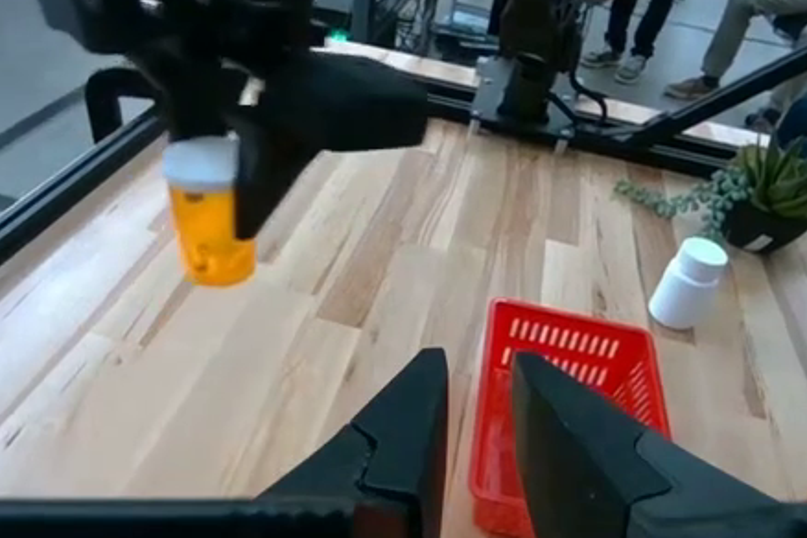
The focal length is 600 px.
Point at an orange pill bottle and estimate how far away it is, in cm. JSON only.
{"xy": [199, 161], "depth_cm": 28.4}
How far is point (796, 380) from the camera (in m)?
0.48
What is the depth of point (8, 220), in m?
0.46
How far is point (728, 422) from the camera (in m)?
0.43
